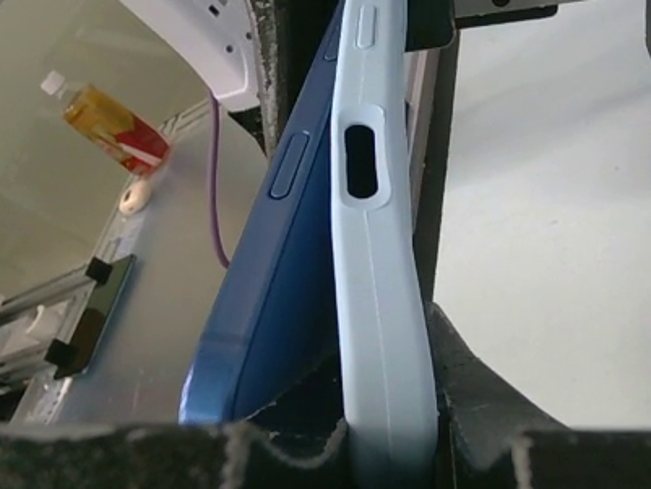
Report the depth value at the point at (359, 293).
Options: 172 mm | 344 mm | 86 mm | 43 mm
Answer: 86 mm
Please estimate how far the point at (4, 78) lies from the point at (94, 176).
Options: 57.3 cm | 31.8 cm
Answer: 31.8 cm
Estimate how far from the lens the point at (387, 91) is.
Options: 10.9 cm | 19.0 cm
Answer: 10.9 cm
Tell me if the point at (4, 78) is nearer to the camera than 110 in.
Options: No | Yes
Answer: Yes
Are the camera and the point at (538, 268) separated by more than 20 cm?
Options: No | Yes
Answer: Yes
